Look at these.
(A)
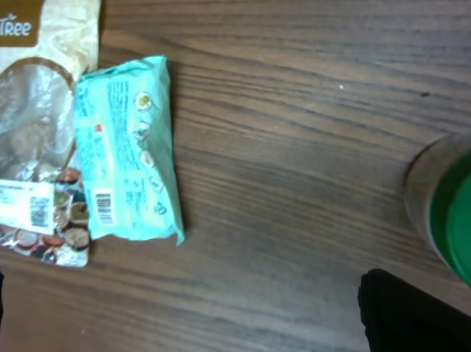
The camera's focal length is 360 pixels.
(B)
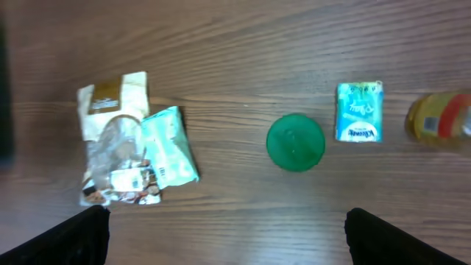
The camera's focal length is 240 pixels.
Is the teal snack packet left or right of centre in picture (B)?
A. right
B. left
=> A
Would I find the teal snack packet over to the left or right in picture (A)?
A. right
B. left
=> B
